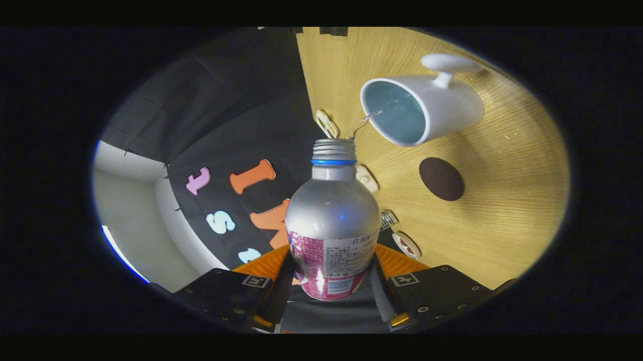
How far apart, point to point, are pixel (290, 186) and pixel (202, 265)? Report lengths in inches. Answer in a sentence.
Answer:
The real-world distance between pixel (290, 186) and pixel (202, 265) is approximately 47.2 in.
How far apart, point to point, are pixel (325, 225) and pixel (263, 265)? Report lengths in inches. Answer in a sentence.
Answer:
The real-world distance between pixel (325, 225) and pixel (263, 265) is approximately 2.3 in.
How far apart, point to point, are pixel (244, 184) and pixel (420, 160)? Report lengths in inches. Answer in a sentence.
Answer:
The real-world distance between pixel (244, 184) and pixel (420, 160) is approximately 32.5 in.
